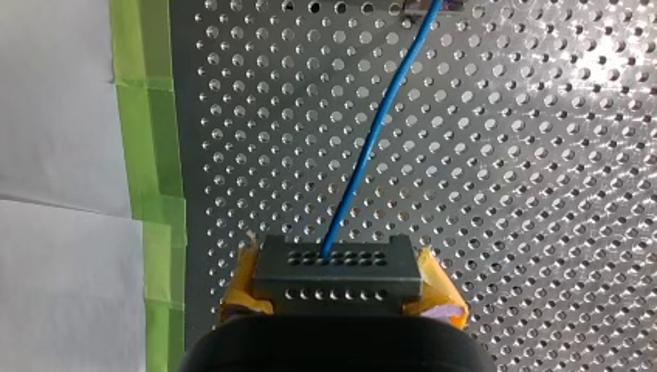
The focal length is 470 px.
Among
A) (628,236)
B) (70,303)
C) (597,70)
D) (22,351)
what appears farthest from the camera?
(22,351)

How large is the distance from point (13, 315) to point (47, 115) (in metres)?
0.236

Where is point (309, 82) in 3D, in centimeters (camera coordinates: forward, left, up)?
(36.8, 1.7, 9.2)

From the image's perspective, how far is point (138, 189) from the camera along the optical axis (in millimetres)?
417

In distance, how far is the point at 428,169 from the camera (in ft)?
1.246

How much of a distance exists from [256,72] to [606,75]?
261 mm

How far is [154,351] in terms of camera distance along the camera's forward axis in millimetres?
471

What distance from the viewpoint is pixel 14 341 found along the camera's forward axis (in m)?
0.513

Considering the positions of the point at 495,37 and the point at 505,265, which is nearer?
the point at 495,37

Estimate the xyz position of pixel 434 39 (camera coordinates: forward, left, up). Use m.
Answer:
(0.346, -0.077, 0.118)

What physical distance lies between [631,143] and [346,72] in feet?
0.728

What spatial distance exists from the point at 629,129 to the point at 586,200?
6.1cm

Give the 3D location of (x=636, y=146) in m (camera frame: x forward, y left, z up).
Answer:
(0.355, -0.232, 0.040)

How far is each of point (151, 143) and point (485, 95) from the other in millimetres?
277

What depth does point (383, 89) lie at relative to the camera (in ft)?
1.188

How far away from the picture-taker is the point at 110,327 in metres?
0.474

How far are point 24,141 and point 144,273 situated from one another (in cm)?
15.8

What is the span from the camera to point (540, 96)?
0.350m

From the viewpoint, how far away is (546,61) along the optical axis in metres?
0.344

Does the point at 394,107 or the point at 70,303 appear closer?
the point at 394,107

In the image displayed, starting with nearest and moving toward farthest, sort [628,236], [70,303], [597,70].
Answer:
[597,70]
[628,236]
[70,303]

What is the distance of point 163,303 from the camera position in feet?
1.480

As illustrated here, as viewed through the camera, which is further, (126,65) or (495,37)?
(126,65)
